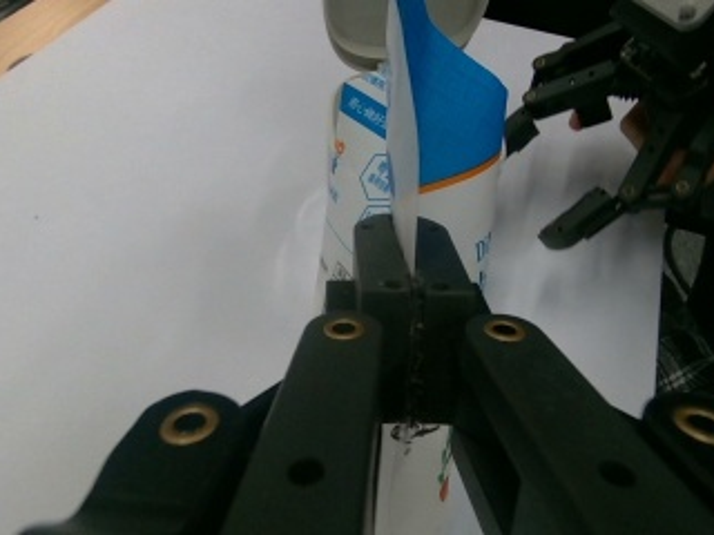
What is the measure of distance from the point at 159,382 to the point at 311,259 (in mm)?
107

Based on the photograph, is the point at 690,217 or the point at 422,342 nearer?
the point at 422,342

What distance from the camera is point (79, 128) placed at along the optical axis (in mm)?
353

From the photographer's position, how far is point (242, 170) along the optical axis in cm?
33.3

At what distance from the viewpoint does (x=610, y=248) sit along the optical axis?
307 mm

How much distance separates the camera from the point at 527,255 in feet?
0.985

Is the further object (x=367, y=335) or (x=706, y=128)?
(x=706, y=128)

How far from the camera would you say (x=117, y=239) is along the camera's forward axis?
29.6 cm

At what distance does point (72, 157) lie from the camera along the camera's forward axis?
335 mm

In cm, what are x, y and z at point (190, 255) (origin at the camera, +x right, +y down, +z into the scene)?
(-9.9, -0.7, 29.1)

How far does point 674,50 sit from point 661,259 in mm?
147

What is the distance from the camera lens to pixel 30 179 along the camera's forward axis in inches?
12.67

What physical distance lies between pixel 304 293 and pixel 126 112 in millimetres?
212

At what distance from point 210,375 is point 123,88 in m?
0.260

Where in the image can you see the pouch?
(427,146)

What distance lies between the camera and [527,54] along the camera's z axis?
42.3 centimetres

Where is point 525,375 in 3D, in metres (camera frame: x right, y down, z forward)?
(0.024, 0.015, 0.067)

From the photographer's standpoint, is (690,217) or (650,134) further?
(690,217)
